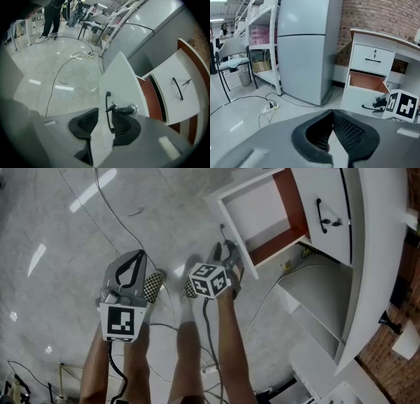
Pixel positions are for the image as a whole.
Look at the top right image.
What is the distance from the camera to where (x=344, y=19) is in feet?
2.43

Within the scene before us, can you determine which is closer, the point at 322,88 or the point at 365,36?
the point at 365,36

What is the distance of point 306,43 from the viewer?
1.713 feet

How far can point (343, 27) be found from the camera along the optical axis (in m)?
0.80

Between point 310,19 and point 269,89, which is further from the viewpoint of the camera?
point 269,89

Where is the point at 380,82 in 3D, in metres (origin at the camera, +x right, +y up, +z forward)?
(0.513, -0.002, 0.437)

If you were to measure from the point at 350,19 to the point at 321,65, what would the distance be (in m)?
0.87

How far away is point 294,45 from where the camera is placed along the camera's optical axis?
1.896ft

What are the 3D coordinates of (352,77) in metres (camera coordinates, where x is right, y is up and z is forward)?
(0.309, 0.052, 0.545)

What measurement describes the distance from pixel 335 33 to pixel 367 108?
30.77 inches

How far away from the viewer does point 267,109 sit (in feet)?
2.30

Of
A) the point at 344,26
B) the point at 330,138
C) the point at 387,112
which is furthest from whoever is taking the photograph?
the point at 344,26

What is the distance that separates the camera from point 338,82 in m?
1.14

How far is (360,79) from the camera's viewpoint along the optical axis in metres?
0.52

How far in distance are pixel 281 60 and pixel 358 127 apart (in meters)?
0.83

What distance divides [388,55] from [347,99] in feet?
1.44

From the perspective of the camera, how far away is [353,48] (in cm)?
43.0
